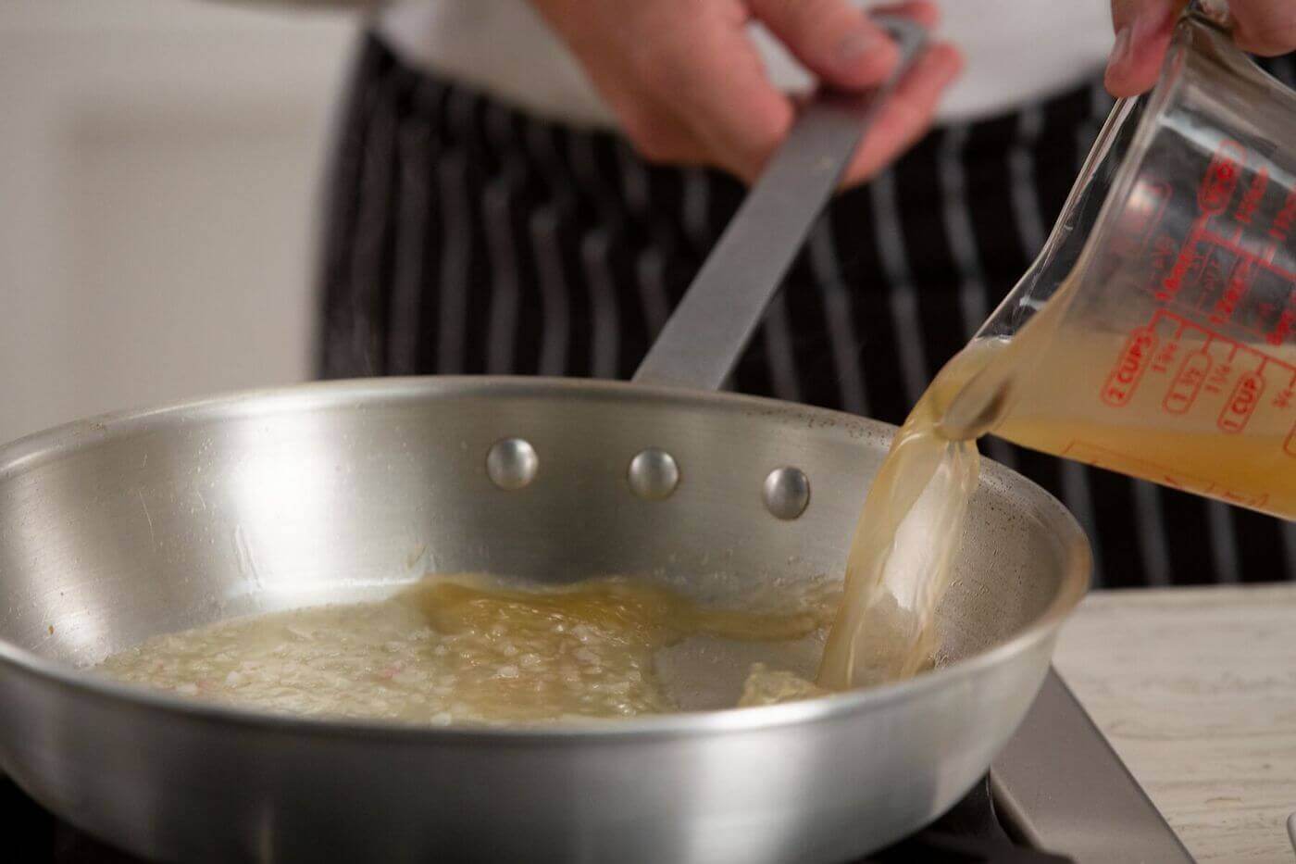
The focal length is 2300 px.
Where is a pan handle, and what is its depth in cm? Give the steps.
Position in the image: (768, 233)
Endpoints: (667, 384), (909, 21)
Size in the image = sqrt((909 - 667)^2 + (384 - 21)^2) = 436 px
Physical size ≈ 12.0 cm
Depth = focal length * physical size / size in the image = 2300 * 12.0 / 436 = 63.3 cm
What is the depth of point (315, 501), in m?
0.634
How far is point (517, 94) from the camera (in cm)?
84.5
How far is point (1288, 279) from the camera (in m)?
0.528
